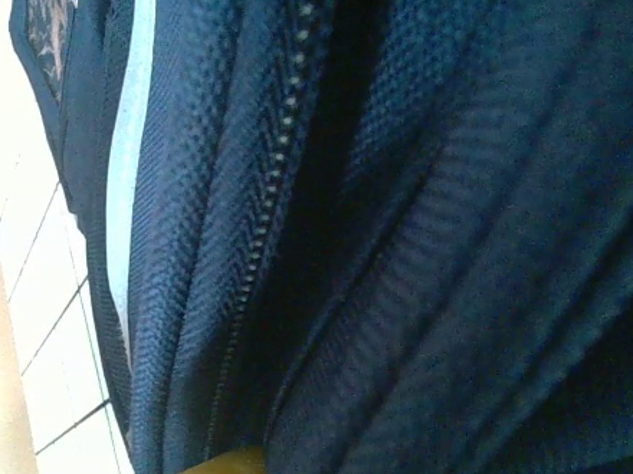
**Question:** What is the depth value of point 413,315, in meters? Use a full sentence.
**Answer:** The estimated depth of point 413,315 from the camera is 0.053 meters.

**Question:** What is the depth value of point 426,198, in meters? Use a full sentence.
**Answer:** The estimated depth of point 426,198 from the camera is 0.055 meters.

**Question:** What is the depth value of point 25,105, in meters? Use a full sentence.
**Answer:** The estimated depth of point 25,105 from the camera is 0.575 meters.

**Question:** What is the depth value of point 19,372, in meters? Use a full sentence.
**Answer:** The estimated depth of point 19,372 from the camera is 0.733 meters.

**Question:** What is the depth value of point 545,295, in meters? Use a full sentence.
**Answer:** The estimated depth of point 545,295 from the camera is 0.047 meters.

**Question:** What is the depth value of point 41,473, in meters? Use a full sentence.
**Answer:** The estimated depth of point 41,473 from the camera is 0.643 meters.

